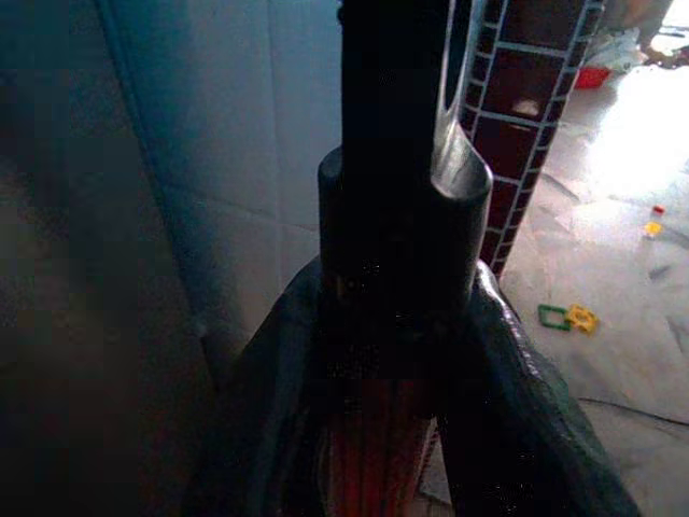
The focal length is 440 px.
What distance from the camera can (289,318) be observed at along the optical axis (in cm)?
6.6

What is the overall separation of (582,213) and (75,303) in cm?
136.8

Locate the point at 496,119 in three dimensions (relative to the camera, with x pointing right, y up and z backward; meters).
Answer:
(0.110, 0.102, -0.325)

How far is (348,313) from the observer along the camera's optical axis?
68 millimetres

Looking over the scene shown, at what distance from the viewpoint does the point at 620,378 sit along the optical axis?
91.7cm

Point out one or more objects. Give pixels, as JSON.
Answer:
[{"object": "handle", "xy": [392, 215]}]

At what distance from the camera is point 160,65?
432 millimetres

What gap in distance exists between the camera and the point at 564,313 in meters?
1.033

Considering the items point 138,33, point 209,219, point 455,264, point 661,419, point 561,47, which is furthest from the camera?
point 661,419

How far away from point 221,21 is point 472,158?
388mm

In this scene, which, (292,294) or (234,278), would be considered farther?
(234,278)

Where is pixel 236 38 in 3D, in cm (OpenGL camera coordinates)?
(-9.7, 19.0, -38.1)

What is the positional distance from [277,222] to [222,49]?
0.185 metres

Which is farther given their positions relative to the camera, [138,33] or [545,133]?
[138,33]

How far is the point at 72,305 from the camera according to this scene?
0.370 m

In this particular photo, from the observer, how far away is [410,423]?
82mm

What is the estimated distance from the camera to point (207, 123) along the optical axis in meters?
0.454
